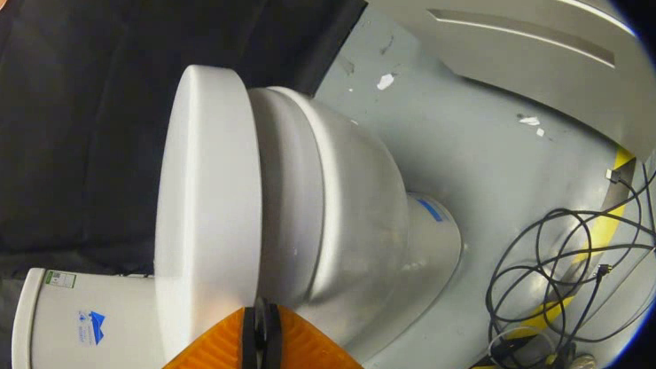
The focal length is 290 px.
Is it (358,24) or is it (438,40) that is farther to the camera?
(358,24)

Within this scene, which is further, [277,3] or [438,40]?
[277,3]

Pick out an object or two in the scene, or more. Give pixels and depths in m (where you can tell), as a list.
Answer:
- grey floor (464, 150): 0.576 m
- toilet lid (207, 193)
- bowl (349, 211)
- white tank (83, 335): 0.296 m

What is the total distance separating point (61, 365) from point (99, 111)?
84.3cm

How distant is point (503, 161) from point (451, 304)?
0.334m

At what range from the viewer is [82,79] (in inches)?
23.23

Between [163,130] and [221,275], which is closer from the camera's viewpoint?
[221,275]

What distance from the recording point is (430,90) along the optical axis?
659 mm

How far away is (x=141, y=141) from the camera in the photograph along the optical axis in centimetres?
84.6

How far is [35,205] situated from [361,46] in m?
1.373

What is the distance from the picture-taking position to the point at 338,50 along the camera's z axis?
3.352 ft

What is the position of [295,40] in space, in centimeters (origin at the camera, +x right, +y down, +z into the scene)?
(-8.8, -61.0, 94.9)

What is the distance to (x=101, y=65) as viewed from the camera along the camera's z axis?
1.994ft

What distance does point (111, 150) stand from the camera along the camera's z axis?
790mm

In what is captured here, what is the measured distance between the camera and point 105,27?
54.3 cm

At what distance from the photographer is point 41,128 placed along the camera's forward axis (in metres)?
0.572

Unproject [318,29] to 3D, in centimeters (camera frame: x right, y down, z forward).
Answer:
(0.1, -67.6, 96.9)

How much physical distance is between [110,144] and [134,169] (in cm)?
15.5
